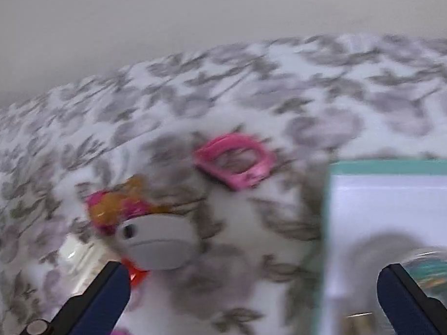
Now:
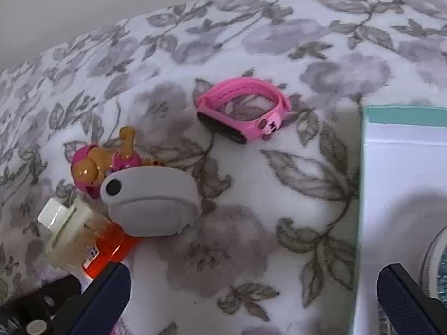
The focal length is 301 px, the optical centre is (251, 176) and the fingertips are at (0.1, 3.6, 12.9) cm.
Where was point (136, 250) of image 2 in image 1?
[145, 281]
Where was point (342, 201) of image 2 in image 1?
[315, 240]
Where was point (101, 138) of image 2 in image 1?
[110, 182]
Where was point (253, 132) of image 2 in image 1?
[241, 184]
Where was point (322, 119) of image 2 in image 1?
[300, 170]
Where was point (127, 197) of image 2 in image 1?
[139, 240]
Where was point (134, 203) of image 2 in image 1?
[145, 244]
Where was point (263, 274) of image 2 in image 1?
[250, 300]
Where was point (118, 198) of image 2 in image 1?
[132, 241]
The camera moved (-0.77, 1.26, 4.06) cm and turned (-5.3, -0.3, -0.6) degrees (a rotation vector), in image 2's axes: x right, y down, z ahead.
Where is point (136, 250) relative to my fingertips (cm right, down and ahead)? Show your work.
In image 1: (145, 281)
Lens distortion: too large to triangulate
Estimated depth ≈ 19.0 cm
Right of the camera ≈ -7.8 cm
Down from the camera ≈ 5.0 cm
From the fingertips = (right, down, depth) - fingertips = (-7.8, 5.0, 19.0) - (0.1, 3.6, 12.9) = (-7.9, 1.4, 6.1) cm
Between the fingers? no
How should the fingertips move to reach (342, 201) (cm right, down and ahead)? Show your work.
In image 1: (315, 240)
Lens distortion: small
Without the rotation = (315, 240) rotated by (5.3, 0.3, 0.6) degrees = (315, 212)
Disparity in x = 315 - 342 = -27 px
Pixels from centre = 315 - 251 = 64 px
Depth = (focal length × move right - pixels from centre × move ahead) / disparity = (301 × (-0.77) - 64 × 4.06) / (-27) = (-231.77 - 259.84) / (-27) = -491.61 / (-27) = 18.2 cm
Right of the camera ≈ 5.7 cm
Down from the camera ≈ 1.5 cm
From the fingertips = (right, down, depth) - fingertips = (5.7, 1.5, 18.2) - (0.1, 3.6, 12.9) = (5.6, -2.1, 5.3) cm
Between the fingers? no
